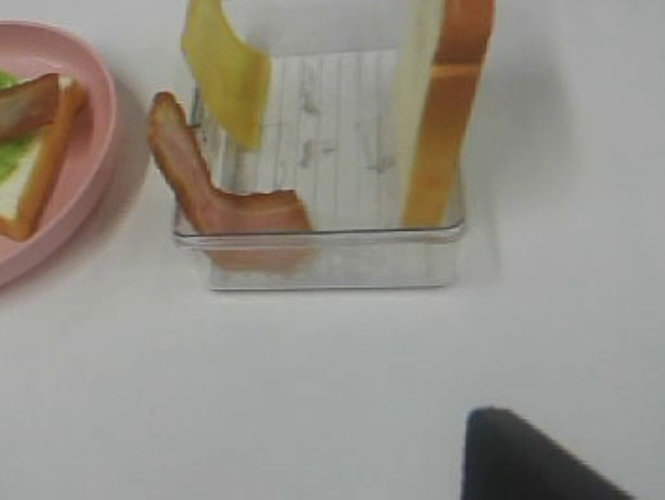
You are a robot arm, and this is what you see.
Starting at the yellow cheese slice located at (230, 68) in the picture, which horizontal direction leads toward the bread slice located at (451, 21), right or left?
Right.
To keep a tool well away from the yellow cheese slice located at (230, 68), on which side of the bread slice located at (451, 21) should it wait, left or right in the image?
Right.
